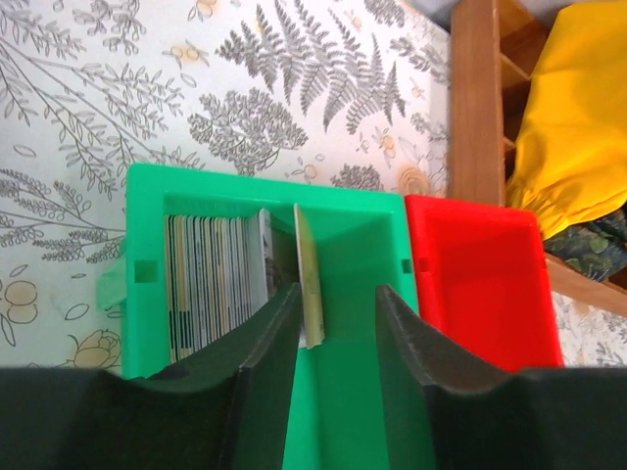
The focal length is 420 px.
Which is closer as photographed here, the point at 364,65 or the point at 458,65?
the point at 364,65

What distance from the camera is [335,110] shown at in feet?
0.986

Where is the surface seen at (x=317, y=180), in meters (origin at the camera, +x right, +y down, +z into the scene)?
(0.003, -0.035, 0.275)

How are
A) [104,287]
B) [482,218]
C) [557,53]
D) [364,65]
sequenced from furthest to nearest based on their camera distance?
[557,53]
[364,65]
[482,218]
[104,287]

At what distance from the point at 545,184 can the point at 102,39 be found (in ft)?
1.019

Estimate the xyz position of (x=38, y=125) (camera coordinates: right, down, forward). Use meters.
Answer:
(-0.122, -0.048, 0.195)

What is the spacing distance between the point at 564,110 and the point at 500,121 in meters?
0.063

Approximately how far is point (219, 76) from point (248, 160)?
0.173ft

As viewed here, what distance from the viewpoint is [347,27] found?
32.9 centimetres

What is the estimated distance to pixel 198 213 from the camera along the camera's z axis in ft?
0.522

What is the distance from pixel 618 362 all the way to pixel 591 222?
236 mm

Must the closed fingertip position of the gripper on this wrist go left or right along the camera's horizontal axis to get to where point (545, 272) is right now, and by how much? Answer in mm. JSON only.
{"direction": "right", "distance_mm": 136}

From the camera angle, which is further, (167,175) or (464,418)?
(167,175)

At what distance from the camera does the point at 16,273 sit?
17.9 cm

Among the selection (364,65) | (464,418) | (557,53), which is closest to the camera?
(464,418)

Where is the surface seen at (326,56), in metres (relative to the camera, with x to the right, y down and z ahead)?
(0.010, -0.131, 0.309)

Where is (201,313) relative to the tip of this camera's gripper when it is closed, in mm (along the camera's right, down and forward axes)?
(-49, 8, 4)

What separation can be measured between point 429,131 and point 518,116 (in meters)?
0.095

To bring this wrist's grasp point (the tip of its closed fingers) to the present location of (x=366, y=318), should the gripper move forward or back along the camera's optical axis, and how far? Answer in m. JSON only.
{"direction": "forward", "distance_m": 0.050}

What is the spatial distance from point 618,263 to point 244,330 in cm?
37.7

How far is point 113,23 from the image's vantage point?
225mm

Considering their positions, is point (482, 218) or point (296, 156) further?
point (296, 156)

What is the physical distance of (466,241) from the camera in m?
0.262

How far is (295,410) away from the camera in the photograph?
0.731ft

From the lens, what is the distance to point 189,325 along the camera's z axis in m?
0.150

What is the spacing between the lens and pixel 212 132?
242mm

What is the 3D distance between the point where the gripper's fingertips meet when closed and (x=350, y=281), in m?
0.060
